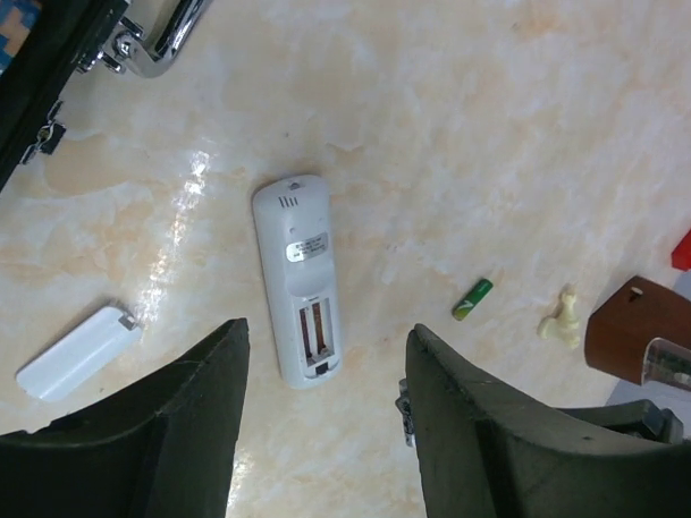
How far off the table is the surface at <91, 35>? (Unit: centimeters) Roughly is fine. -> 4
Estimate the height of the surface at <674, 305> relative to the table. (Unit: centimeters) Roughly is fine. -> 6
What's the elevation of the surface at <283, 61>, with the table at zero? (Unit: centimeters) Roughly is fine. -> 0
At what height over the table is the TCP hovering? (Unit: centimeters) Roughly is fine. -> 14
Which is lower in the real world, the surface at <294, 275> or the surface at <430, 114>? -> surface at <430, 114>
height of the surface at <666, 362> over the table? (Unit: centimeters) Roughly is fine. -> 8
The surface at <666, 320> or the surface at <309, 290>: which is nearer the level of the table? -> surface at <309, 290>
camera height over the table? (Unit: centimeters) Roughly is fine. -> 24
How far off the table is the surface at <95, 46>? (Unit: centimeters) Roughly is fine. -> 4
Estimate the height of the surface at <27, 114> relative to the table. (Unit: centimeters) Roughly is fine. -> 4
